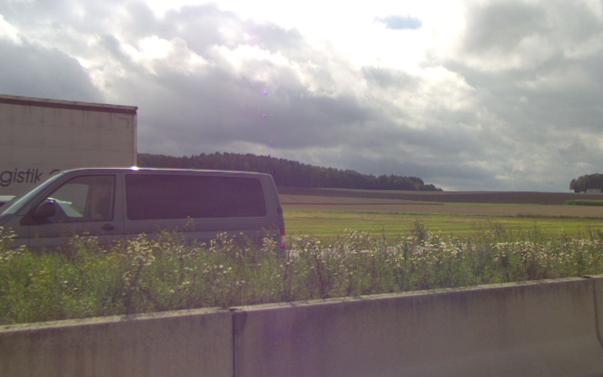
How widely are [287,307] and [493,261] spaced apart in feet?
7.83

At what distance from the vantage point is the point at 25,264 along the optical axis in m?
4.01

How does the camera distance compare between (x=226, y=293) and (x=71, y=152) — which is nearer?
(x=226, y=293)

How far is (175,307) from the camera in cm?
334

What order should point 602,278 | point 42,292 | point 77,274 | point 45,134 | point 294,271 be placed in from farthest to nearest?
point 45,134
point 602,278
point 294,271
point 77,274
point 42,292

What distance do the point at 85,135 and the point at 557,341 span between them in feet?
38.8

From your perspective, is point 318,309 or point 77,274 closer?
point 318,309

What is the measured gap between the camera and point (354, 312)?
375 cm

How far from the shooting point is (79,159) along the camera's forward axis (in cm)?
1353

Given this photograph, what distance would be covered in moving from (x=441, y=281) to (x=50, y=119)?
11.5 metres

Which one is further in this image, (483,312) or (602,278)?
(602,278)

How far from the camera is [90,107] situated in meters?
13.8

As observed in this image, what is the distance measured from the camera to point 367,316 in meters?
3.78

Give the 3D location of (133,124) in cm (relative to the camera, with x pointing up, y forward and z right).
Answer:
(157, 1432, -432)

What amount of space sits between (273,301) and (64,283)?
147 cm

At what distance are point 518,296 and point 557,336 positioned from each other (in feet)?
1.93

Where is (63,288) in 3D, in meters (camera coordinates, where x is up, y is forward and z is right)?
(-0.61, 3.55, -1.53)

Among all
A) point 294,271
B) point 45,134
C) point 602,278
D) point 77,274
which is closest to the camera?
point 77,274

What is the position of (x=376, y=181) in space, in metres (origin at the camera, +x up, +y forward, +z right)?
(0.12, 9.70, 1.26)

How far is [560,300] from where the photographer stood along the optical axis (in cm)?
490

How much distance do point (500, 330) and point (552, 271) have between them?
1116 millimetres

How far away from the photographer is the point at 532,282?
15.5 feet

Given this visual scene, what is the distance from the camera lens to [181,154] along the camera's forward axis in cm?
1505
